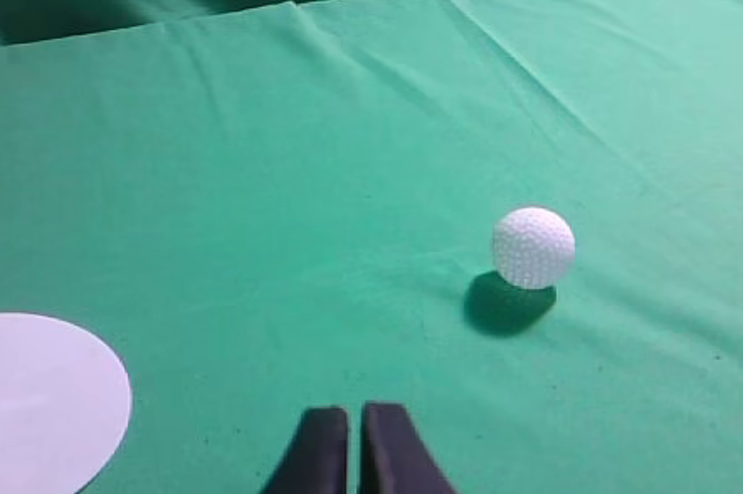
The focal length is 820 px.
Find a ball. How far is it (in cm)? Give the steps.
Location: (532, 237)
Endpoints: (533, 207), (533, 289)
Apparent size = 289 - 207 = 82 px
Physical size ≈ 3.9 cm
Distance = focal length · physical size / apparent size = 820 · 3.9 / 82 = 39.0 cm
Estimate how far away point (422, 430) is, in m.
0.342
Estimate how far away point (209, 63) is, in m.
0.627
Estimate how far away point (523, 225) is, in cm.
38.8
